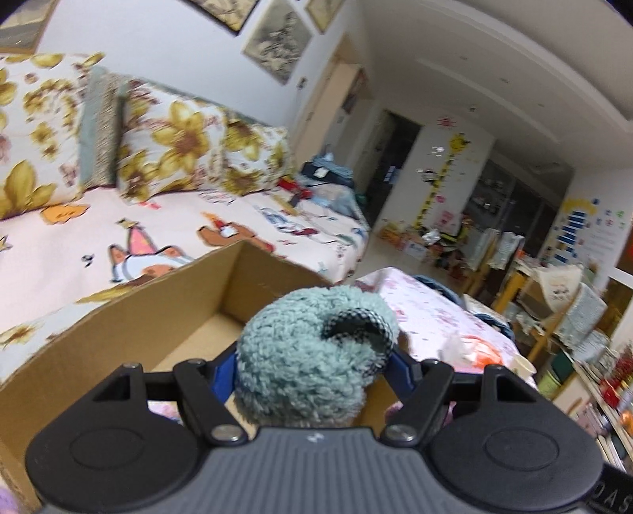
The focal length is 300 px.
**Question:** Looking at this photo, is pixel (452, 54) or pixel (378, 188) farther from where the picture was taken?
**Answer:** pixel (378, 188)

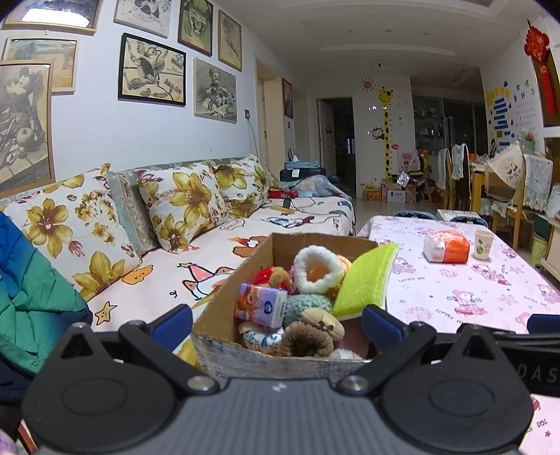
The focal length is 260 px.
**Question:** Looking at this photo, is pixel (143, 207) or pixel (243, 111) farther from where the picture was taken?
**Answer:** pixel (243, 111)

